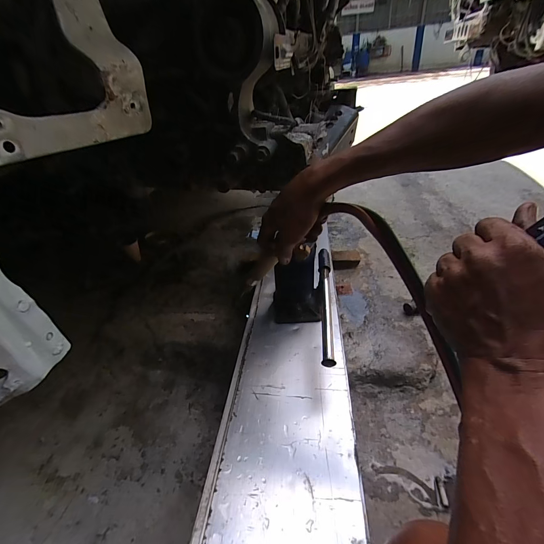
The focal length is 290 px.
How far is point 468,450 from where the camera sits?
19.6 cm

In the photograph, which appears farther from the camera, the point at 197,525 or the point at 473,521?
the point at 197,525

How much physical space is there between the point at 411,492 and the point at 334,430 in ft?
0.644

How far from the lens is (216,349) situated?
778 millimetres

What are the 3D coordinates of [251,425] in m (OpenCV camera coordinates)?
(-0.034, 0.252, 0.486)

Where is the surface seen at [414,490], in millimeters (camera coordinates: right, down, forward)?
(248, 381, 521)

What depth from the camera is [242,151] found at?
20.17 inches

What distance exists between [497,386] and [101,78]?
43.0 centimetres

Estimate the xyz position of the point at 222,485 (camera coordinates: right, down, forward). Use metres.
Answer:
(-0.069, 0.297, 0.413)

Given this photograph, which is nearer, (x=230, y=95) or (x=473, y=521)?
(x=473, y=521)

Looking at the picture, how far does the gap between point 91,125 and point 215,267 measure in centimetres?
82.1

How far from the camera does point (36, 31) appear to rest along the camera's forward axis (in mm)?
309

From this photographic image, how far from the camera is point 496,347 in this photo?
0.212 metres

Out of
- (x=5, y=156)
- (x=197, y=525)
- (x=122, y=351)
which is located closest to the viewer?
(x=5, y=156)

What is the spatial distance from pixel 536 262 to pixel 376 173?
0.643 ft

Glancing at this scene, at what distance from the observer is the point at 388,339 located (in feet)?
2.442

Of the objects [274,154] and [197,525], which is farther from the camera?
[274,154]

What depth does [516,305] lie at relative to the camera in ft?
0.686

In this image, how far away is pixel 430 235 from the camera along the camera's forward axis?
121.9 centimetres

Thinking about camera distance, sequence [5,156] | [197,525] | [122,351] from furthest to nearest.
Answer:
[122,351]
[197,525]
[5,156]

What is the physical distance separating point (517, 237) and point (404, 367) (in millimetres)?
536

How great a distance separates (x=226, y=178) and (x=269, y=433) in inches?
17.68

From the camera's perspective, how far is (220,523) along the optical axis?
37.8cm
